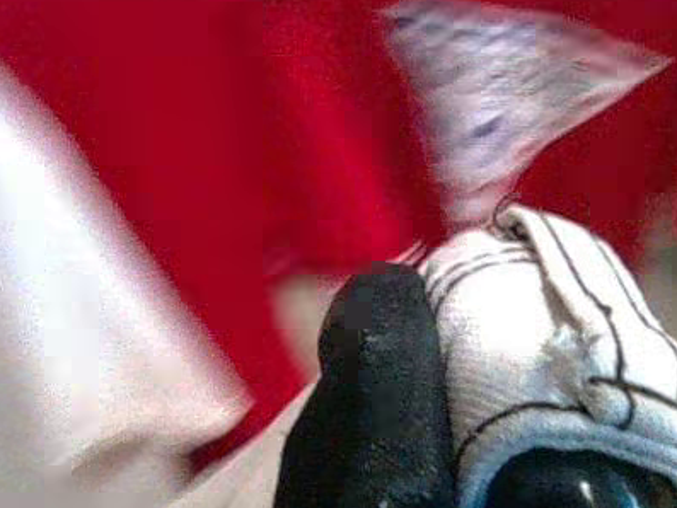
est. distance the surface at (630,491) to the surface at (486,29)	56.2 centimetres
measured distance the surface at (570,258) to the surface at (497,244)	1.5 centimetres
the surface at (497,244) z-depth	9.7 centimetres
